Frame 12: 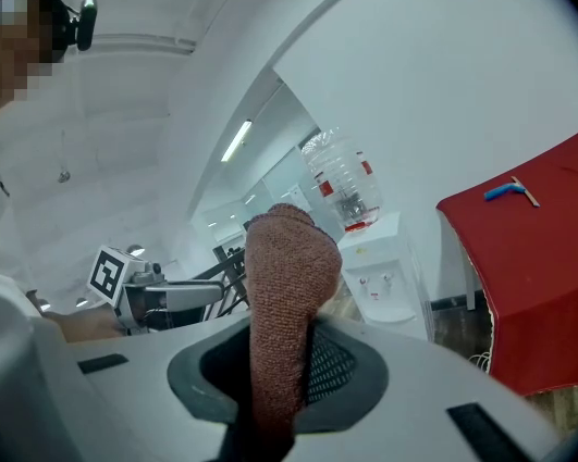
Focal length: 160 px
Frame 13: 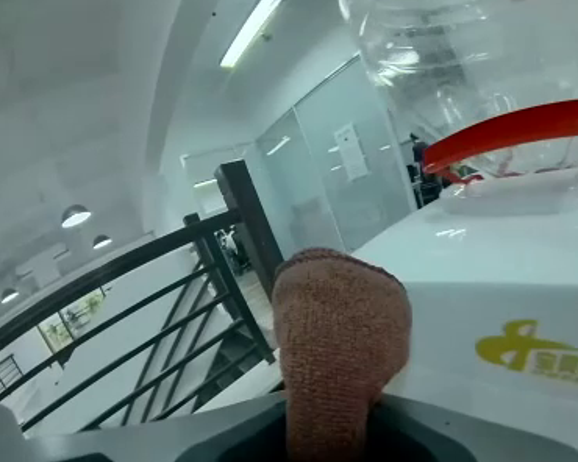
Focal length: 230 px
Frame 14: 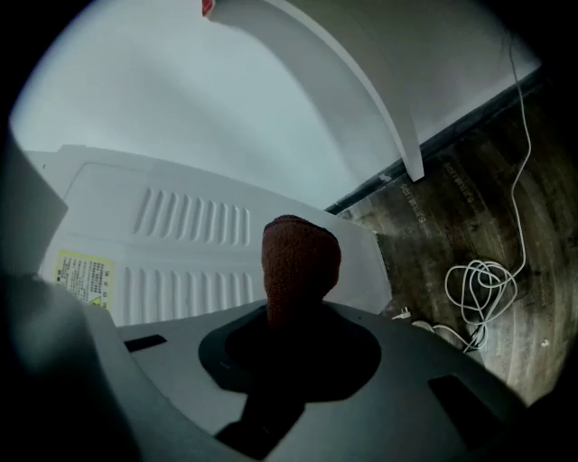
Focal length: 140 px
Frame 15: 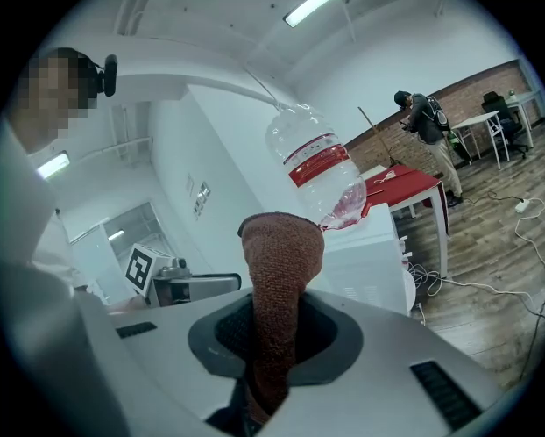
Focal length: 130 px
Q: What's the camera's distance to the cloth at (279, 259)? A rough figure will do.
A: Approximately 8cm.
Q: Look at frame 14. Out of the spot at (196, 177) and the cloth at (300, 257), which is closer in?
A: The cloth at (300, 257).
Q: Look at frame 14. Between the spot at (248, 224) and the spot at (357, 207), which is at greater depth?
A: The spot at (357, 207).
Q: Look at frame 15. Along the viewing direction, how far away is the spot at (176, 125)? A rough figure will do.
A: Approximately 87cm.
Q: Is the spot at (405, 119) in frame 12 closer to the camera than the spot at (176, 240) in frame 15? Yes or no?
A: Yes.
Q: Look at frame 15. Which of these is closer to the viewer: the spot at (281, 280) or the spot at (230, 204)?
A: The spot at (281, 280).
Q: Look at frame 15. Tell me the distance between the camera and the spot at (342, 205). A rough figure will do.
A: Approximately 38cm.
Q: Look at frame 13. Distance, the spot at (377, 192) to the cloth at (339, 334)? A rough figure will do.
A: Approximately 289cm.
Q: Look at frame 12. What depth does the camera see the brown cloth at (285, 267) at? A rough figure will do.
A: Approximately 8cm.
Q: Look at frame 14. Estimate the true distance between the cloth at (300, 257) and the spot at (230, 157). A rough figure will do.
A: Approximately 38cm.
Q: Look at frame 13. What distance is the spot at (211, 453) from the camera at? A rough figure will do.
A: Approximately 5cm.
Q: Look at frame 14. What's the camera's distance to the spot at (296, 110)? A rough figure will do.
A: Approximately 25cm.
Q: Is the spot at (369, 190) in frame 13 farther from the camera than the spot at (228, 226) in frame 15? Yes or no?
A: Yes.
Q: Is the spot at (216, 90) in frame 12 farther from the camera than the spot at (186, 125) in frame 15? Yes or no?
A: Yes.
